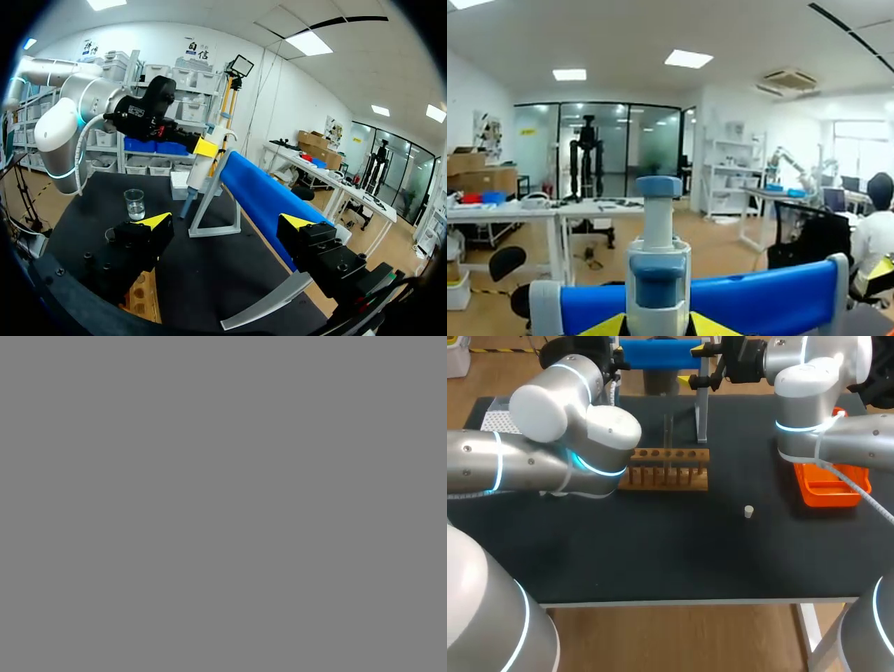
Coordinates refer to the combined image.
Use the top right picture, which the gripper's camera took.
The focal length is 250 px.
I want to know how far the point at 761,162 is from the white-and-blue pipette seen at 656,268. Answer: 5.2 meters
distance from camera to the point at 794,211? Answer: 1.2 meters
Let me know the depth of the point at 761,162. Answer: 4.9 meters
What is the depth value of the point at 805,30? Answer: 2.1 meters
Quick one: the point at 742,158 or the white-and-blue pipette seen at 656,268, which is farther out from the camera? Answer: The point at 742,158
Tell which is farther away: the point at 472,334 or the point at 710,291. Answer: The point at 472,334
